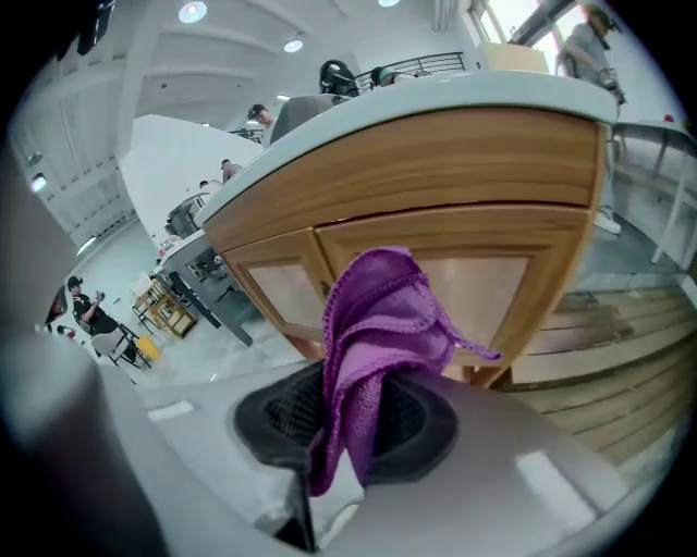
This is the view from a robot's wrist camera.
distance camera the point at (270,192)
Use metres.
0.180 metres.

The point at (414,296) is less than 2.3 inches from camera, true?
No.

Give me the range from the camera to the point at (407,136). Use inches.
4.2 inches.

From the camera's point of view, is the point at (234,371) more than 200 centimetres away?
No.

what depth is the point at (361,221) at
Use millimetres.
171 millimetres.

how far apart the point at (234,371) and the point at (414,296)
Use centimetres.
127.6 centimetres.

